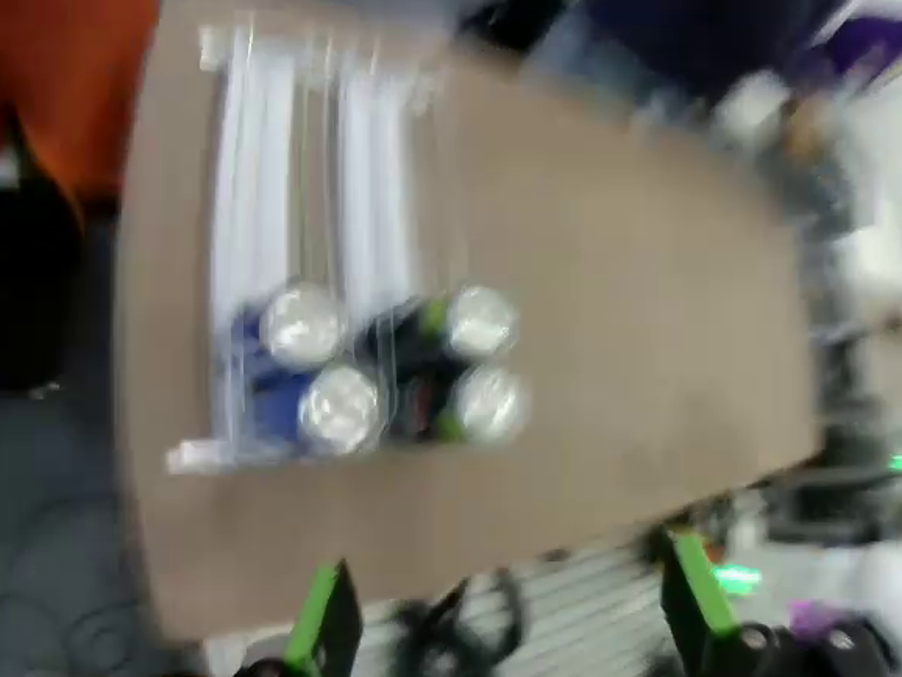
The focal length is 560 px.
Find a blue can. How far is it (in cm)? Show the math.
Pixel: (322, 375)
Edge pixels: (319, 372), (319, 454)
Span in pixels = 454 - 372 = 82 px
Real span ≈ 4.7 cm
Distance from the camera = focal length · real span / span in pixels = 560 · 4.7 / 82 = 32.1 cm
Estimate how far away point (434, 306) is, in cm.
37.7
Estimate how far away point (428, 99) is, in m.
0.54
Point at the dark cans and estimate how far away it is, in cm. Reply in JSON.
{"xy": [482, 322], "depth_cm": 37.2}
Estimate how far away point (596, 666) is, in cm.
80.8
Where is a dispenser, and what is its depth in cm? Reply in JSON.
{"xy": [283, 155], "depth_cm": 43.6}
